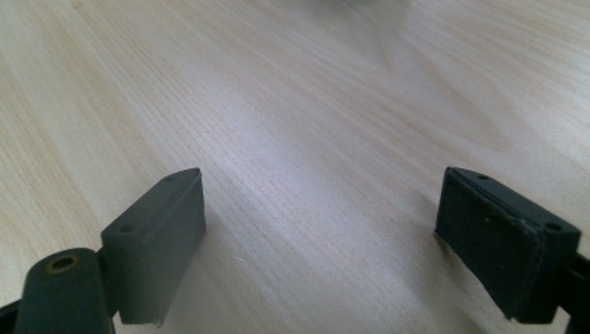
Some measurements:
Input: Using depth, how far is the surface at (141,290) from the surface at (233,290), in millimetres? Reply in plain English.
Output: The distance is about 37 mm.
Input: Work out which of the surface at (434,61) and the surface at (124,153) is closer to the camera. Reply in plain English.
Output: That's the surface at (124,153).
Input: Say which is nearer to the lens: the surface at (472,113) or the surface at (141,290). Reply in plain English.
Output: That's the surface at (141,290).
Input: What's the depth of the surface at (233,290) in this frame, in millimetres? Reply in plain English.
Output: That's 94 mm.
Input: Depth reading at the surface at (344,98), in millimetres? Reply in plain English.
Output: I'd estimate 131 mm.
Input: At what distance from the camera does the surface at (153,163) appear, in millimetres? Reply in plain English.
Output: Roughly 116 mm from the viewpoint.
